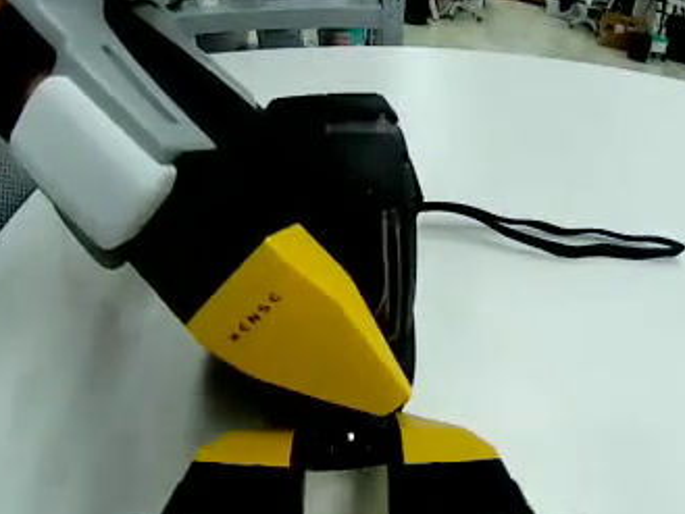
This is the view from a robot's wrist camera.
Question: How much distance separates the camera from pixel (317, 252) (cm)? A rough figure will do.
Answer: 9 cm

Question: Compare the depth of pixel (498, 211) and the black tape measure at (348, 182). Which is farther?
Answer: pixel (498, 211)

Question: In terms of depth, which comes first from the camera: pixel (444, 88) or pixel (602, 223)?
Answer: pixel (602, 223)

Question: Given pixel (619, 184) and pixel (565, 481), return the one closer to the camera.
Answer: pixel (565, 481)

